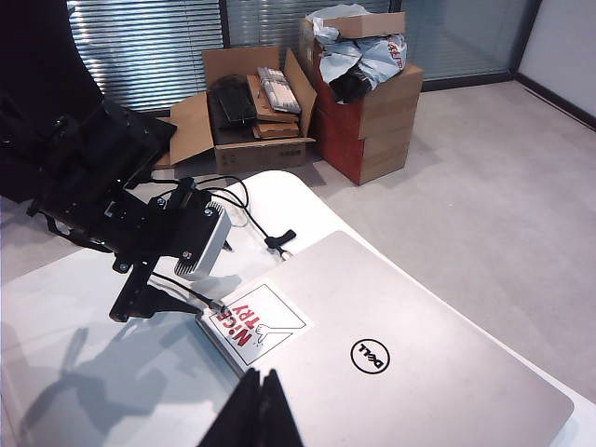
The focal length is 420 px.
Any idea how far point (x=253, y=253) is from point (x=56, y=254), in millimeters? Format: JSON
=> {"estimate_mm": 1210}
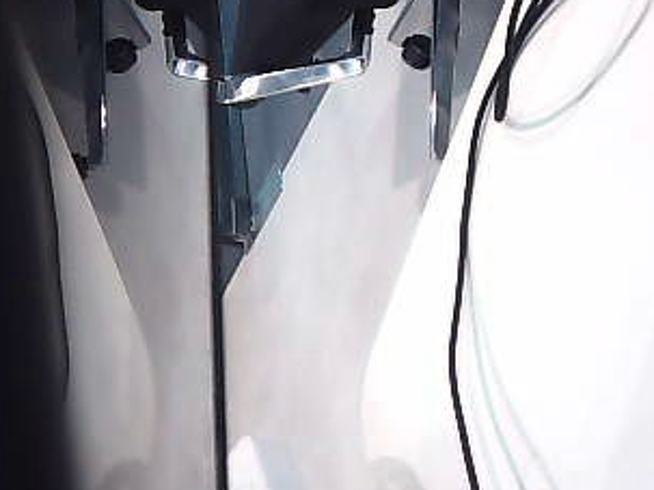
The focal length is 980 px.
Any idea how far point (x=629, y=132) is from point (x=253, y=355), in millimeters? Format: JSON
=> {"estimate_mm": 2354}
